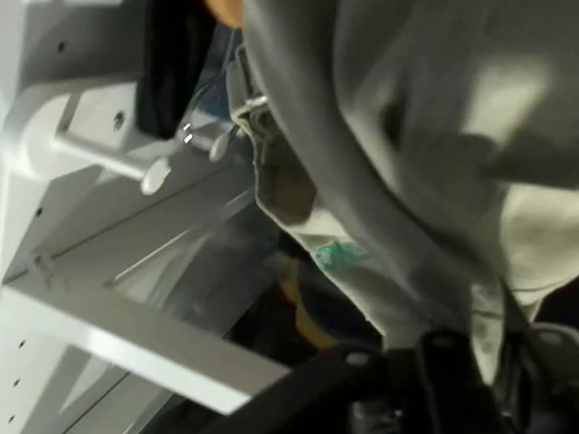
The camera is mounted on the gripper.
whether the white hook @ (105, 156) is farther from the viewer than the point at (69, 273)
No
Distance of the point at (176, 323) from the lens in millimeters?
360 mm
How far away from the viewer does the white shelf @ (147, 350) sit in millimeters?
335 mm
